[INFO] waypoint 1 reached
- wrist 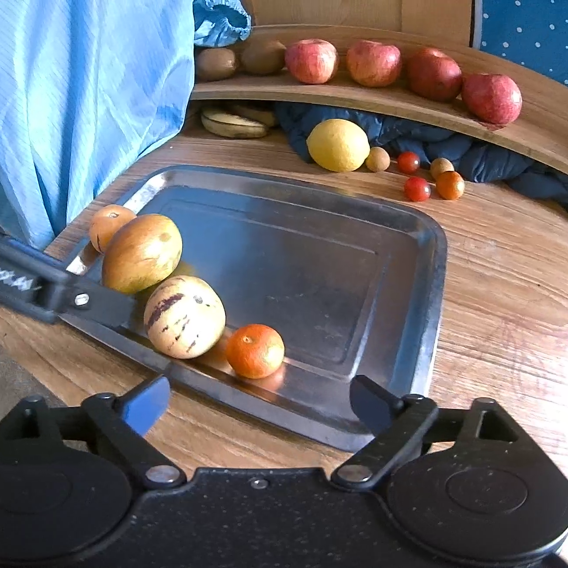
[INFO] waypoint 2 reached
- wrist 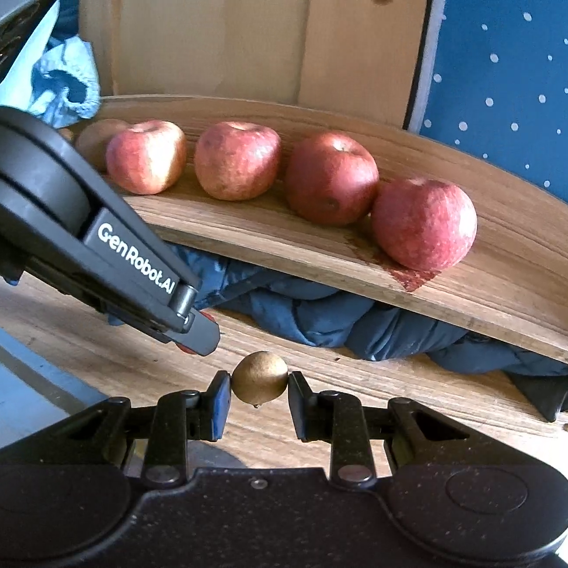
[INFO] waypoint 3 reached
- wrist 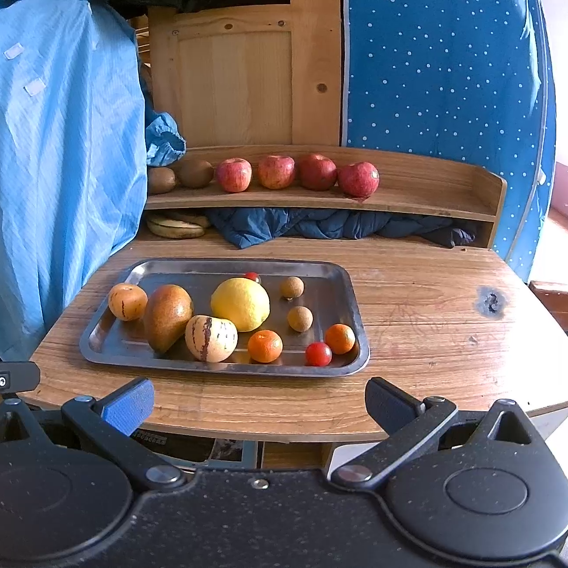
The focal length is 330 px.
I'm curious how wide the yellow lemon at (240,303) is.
0.061 m
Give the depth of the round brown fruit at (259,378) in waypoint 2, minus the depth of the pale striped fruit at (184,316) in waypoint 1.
-0.039 m
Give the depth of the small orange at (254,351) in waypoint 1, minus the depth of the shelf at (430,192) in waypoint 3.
-0.362 m
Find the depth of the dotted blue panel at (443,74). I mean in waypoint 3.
0.414 m
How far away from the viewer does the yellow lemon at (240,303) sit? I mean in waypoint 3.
0.322 m
